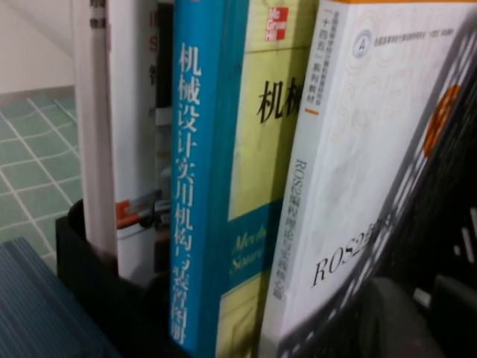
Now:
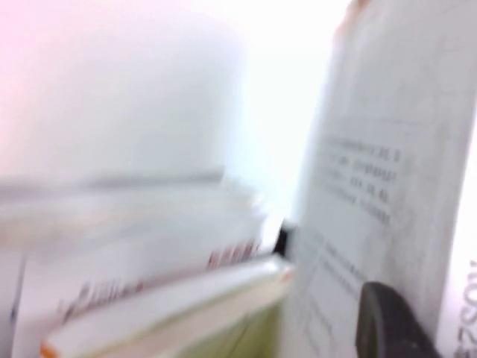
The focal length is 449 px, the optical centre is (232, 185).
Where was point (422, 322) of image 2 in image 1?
on the gripper
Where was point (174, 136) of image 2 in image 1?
out of view
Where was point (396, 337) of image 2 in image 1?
on the gripper
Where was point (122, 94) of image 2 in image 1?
out of view
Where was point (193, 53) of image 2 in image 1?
out of view
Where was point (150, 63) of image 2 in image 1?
out of view
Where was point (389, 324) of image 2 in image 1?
on the gripper
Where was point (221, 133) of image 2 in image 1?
out of view
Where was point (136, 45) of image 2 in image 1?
out of view
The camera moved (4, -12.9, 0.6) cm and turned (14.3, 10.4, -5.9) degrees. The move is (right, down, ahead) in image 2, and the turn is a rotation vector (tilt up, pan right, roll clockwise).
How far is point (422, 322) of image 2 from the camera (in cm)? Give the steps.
In image 1: it moves with the camera, so can't triangulate
Depth by eye ≈ 10.4 cm
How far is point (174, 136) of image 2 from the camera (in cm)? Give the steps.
In image 1: out of view, so can't triangulate
Depth by eye ≈ 43.6 cm
